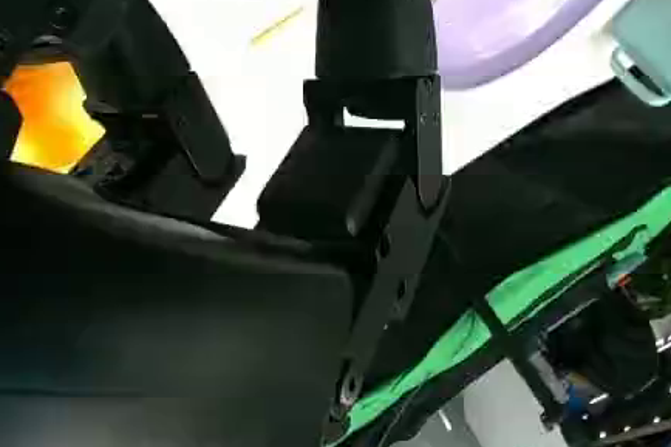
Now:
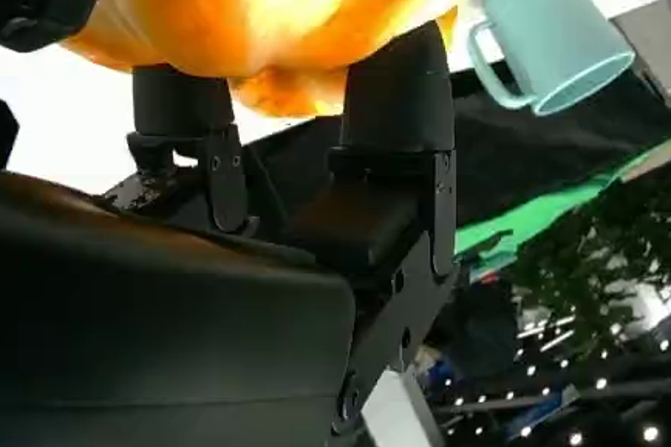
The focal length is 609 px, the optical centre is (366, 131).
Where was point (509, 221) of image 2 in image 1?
[643, 216]
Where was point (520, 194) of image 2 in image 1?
[647, 188]
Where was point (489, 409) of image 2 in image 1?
[637, 437]
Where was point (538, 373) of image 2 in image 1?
out of view
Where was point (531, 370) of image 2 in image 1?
out of view
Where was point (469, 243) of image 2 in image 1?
[610, 242]
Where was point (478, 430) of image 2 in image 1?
out of view
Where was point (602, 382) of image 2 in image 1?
out of view
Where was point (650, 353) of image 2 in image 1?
out of view
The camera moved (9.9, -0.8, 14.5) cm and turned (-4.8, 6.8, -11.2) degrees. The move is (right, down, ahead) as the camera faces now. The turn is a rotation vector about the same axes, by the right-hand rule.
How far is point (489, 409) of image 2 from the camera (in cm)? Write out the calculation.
Match in image 1: (637, 437)
Lens distortion: small
With the camera's turn undone = (637, 437) rotated by (4.8, -6.8, 11.2) degrees = (492, 402)
Shift in y = 402 − 409 = -7 px, too small to triangulate
Depth by eye ≈ 525.4 cm
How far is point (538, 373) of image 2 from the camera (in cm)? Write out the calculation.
Match in image 1: out of view, so can't triangulate
Depth by eye ≈ 520.4 cm
